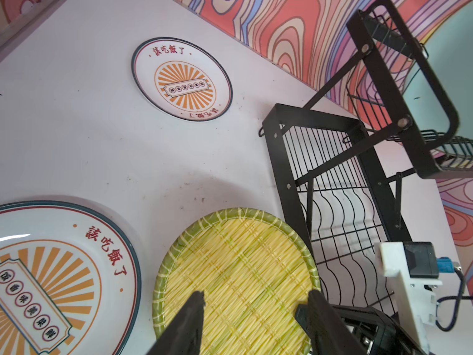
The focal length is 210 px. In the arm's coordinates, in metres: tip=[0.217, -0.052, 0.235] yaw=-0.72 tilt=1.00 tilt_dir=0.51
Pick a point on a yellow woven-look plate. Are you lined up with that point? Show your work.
Yellow woven-look plate: pixel (240, 257)
Where the gripper would land, going straight down: (173, 298)
Gap right in the picture ≈ 0.050 m
Gap up in the picture ≈ 0.039 m
Picture right, in the arm's axes = (cos(yaw), sin(yaw)) = (cos(-0.72), sin(-0.72)) = (0.752, -0.659)
Picture up, in the arm's axes = (-sin(yaw), cos(yaw)) = (0.659, 0.752)
Move = gap right × picture right + gap up × picture up = 0.050 × (0.752, -0.659) + 0.039 × (0.659, 0.752) = (0.063, -0.004) m
Goal = tip + move = (0.217, -0.052) + (0.063, -0.004) = (0.280, -0.056) m
Length of the move = √(0.063² + (-0.004)²) = 0.063 m
Lined up (within 0.02 m)? 0.063 ≥ 0.02, so no
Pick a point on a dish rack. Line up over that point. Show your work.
Dish rack: pixel (340, 205)
Where the gripper would land, going straight down: (173, 298)
Gap right in the picture ≈ 0.328 m
Gap up in the picture ≈ 0.169 m
Picture right, in the arm's axes = (cos(yaw), sin(yaw)) = (cos(-0.72), sin(-0.72)) = (0.752, -0.659)
Picture up, in the arm's axes = (-sin(yaw), cos(yaw)) = (0.659, 0.752)
Move = gap right × picture right + gap up × picture up = 0.328 × (0.752, -0.659) + 0.169 × (0.659, 0.752) = (0.358, -0.089) m
Goal = tip + move = (0.217, -0.052) + (0.358, -0.089) = (0.575, -0.141) m
Length of the move = √(0.358² + (-0.089)²) = 0.369 m
Lined up already (within 0.02 m)? 0.369 ≥ 0.02, so no
